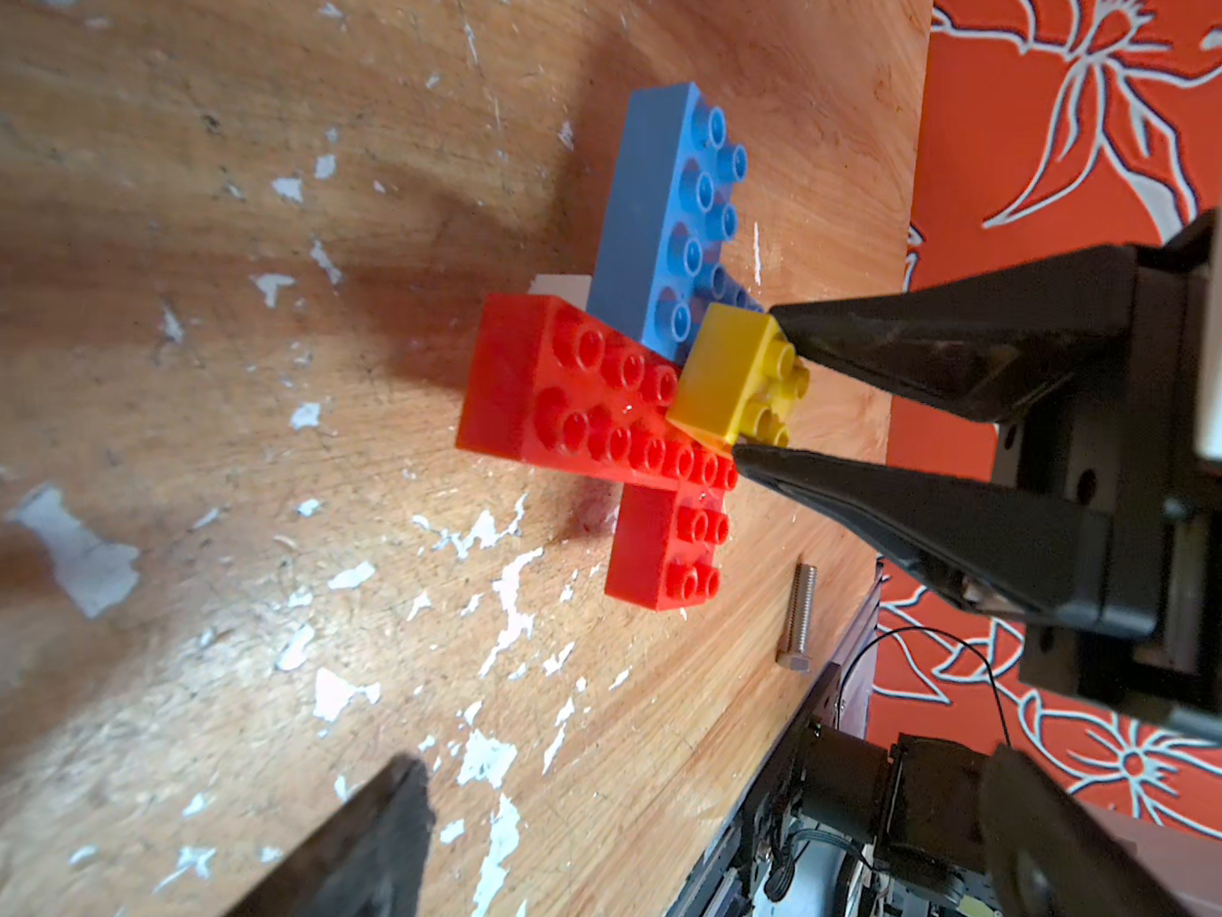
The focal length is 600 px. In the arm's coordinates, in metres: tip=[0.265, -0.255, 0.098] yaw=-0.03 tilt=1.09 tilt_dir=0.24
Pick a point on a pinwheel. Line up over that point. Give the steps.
Pinwheel: pixel (588, 392)
Where the gripper would land: (367, 651)
Gap right in the picture ~ 0.031 m
Gap up in the picture ~ 0.053 m
Picture right, in the arm's axes = (cos(yaw), sin(yaw)) = (cos(-0.03), sin(-0.03)) = (1.000, -0.030)
Picture up, in the arm's axes = (-sin(yaw), cos(yaw)) = (0.030, 1.000)
Move = gap right * picture right + gap up * picture up = 0.031 * (1.000, -0.030) + 0.053 * (0.030, 1.000) = (0.033, 0.052) m
Target = tip + move = (0.265, -0.255) + (0.033, 0.052) = (0.298, -0.203) m
Length of the move = sqrt(0.033**2 + 0.052**2) = 0.062 m
Lined up before moving (within 0.02 m)? 0.062 >= 0.02, so no
